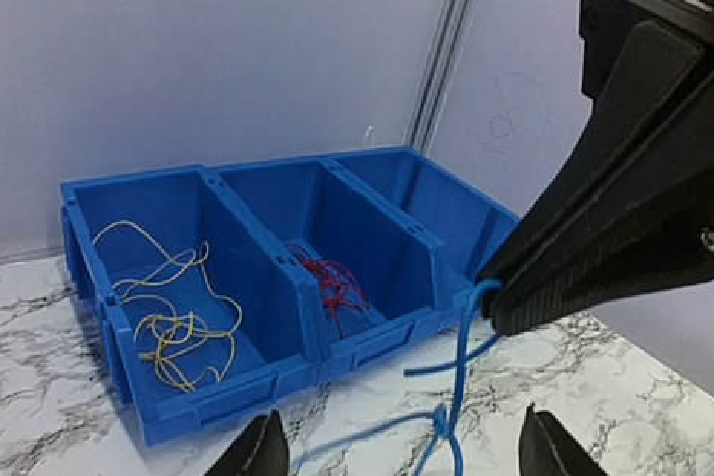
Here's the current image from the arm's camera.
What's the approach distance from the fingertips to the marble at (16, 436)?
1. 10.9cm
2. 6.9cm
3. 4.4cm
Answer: 1. 10.9cm
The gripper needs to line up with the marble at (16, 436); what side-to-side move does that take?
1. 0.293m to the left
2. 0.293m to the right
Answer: 1. 0.293m to the left
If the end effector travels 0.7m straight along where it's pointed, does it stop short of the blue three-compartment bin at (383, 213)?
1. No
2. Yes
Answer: 1. No
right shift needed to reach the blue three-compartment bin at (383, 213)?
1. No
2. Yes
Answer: 1. No
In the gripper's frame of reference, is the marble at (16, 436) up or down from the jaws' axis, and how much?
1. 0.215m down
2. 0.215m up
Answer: 1. 0.215m down
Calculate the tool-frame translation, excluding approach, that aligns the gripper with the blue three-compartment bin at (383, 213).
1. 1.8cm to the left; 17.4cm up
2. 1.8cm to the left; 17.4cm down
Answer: 2. 1.8cm to the left; 17.4cm down
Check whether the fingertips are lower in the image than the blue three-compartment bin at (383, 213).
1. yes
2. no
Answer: 1. yes
